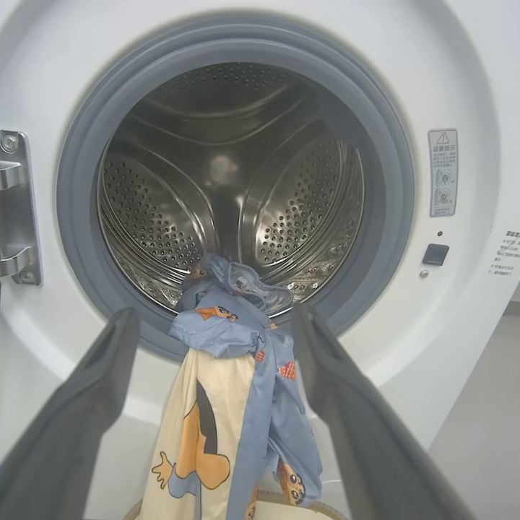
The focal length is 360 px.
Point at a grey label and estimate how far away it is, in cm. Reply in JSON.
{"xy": [444, 138], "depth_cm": 30.8}
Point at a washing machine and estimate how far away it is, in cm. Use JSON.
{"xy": [62, 143], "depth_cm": 29.3}
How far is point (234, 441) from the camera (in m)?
0.375
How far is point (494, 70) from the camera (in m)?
0.270
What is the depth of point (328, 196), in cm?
67.2
